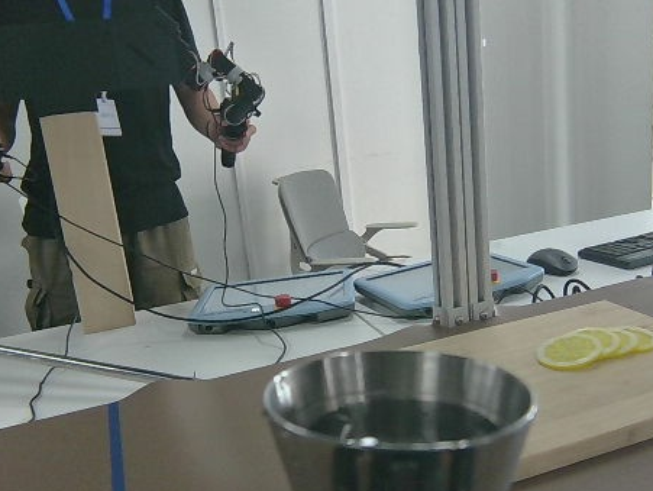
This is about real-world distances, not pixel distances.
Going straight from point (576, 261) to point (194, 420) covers 0.916 metres.
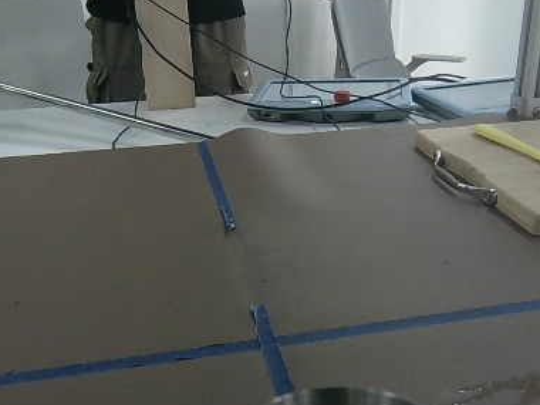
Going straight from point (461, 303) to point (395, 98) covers 0.855 metres.
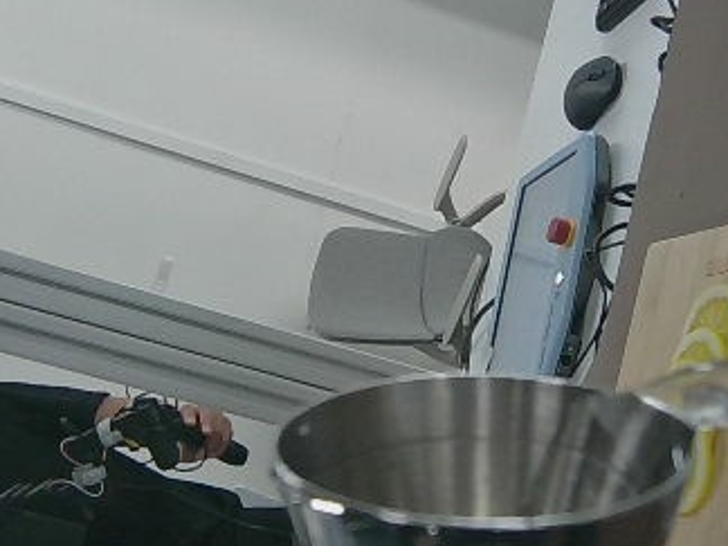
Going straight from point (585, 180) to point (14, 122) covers 1.883 metres.
